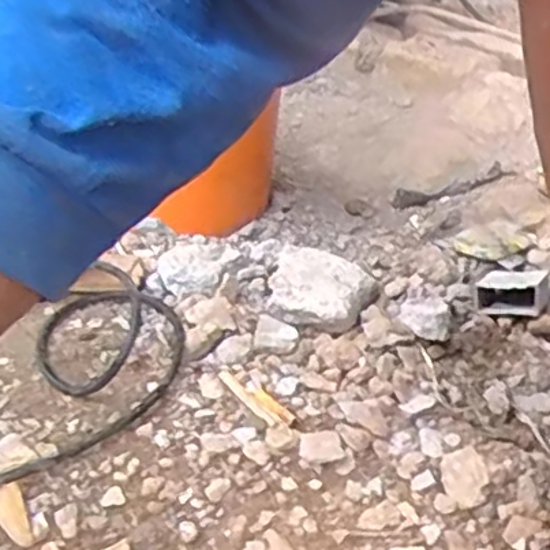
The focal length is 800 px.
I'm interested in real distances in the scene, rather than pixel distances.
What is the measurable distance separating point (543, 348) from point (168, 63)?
0.47m

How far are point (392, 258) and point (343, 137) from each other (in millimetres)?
244

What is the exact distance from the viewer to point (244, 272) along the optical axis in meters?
0.68

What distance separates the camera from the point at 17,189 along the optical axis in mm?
255

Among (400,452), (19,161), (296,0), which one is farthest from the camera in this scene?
(400,452)

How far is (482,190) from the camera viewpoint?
827 millimetres

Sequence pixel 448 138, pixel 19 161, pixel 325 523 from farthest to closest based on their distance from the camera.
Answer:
pixel 448 138 → pixel 325 523 → pixel 19 161

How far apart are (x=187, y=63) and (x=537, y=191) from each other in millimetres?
605

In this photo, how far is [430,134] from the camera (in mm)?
936

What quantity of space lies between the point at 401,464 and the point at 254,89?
30.2cm

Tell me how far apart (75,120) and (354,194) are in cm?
61.2

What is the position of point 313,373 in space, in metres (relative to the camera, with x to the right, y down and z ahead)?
(0.028, 0.072, 0.587)

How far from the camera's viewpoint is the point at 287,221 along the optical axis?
0.79 m

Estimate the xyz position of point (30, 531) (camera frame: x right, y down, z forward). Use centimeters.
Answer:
(-14.0, 14.7, 45.5)

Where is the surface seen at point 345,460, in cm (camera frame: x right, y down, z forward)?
(4.6, 12.0, 51.7)

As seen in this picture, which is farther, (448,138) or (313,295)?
(448,138)

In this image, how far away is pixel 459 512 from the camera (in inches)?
19.02

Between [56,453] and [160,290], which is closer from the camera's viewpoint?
[56,453]

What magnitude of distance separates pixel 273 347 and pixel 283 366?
0.02 m

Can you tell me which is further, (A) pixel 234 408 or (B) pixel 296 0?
(A) pixel 234 408

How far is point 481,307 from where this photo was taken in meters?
0.67

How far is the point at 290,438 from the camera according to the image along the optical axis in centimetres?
52.7

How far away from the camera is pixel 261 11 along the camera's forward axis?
0.28 meters
